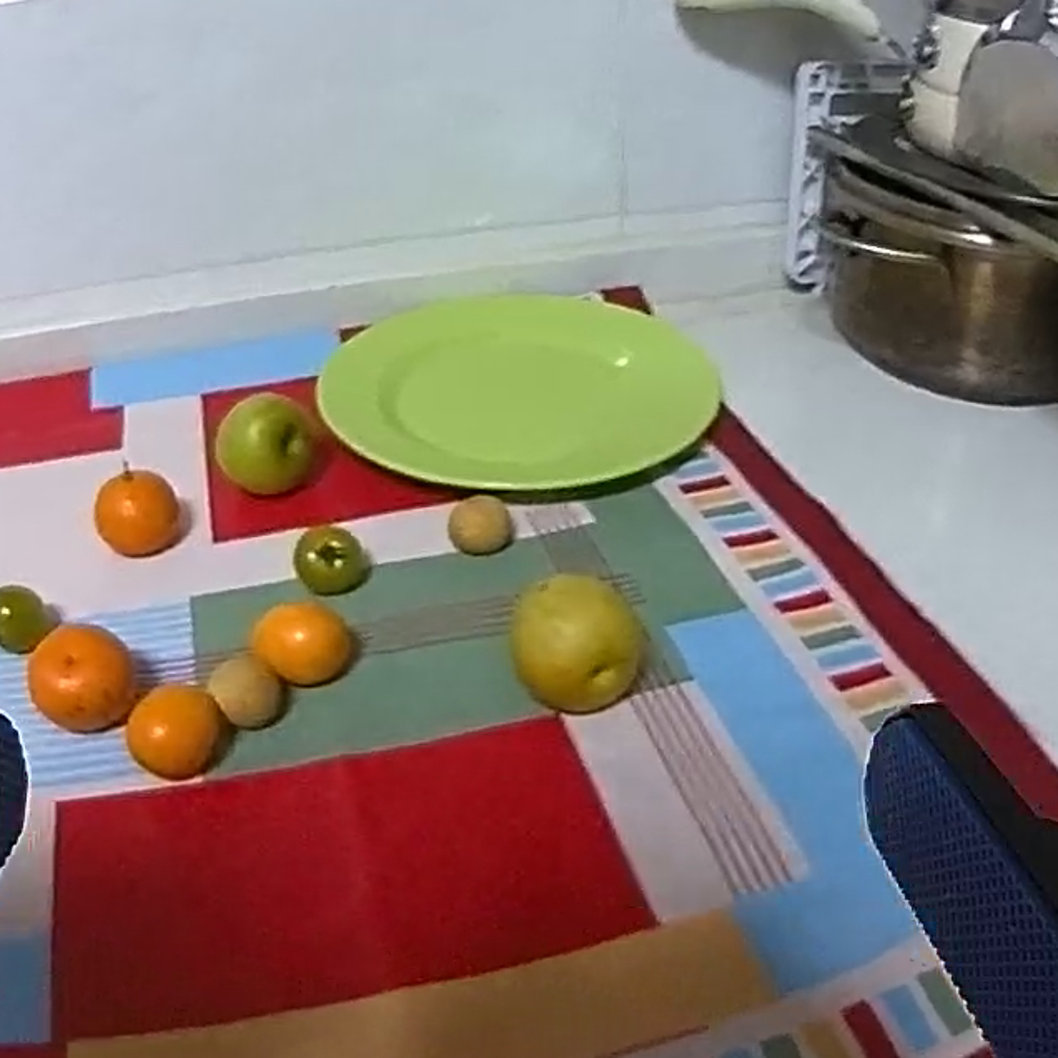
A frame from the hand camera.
<question>If the large yellow fruit at pixel (574,636) were in the middle of the frame, which direction, left or right, would the camera turn to put the green apple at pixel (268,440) there instead?</question>
<answer>left</answer>
<question>If a person has spotted the green apple, is looking rightward in the picture the right advice for finding the large yellow fruit at pixel (574,636)?</question>
<answer>yes</answer>
